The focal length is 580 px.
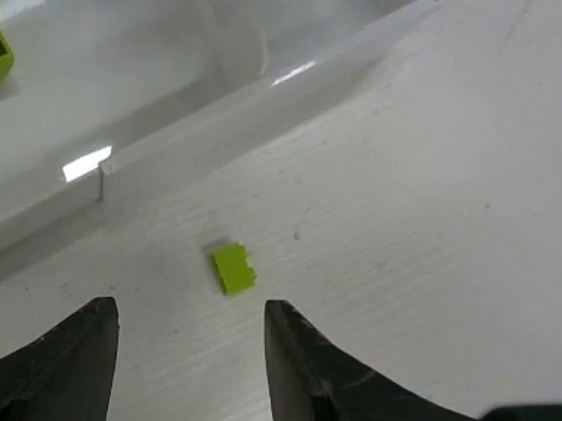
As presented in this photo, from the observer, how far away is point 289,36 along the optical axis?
0.719 feet

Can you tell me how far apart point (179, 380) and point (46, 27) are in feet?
0.416

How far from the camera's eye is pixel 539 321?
23.3cm

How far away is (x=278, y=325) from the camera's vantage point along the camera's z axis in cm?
13.0

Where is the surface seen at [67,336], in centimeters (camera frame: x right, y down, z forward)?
(-4.2, 2.5, 11.0)

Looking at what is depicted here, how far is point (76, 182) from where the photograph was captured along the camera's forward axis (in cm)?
15.0

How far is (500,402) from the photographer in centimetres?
22.3

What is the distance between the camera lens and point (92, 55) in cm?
19.4

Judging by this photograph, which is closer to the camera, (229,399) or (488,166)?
(229,399)

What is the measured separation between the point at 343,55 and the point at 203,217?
0.070 m

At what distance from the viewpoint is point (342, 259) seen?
213 mm

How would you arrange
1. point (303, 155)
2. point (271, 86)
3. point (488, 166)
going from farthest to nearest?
point (488, 166)
point (303, 155)
point (271, 86)

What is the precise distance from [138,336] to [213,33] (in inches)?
4.29

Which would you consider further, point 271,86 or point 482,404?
point 482,404

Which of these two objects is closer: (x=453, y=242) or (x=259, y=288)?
(x=259, y=288)

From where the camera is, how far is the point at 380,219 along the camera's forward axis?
220 mm

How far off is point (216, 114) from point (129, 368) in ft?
0.288

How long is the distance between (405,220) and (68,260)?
123 mm

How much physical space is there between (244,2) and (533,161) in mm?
131

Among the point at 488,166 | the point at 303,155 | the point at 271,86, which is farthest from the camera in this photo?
the point at 488,166

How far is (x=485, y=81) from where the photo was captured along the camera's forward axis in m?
0.243

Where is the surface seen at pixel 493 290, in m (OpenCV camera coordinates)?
(0.081, 0.031, 0.229)

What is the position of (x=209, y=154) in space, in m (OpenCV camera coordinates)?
(-0.025, -0.020, 0.204)
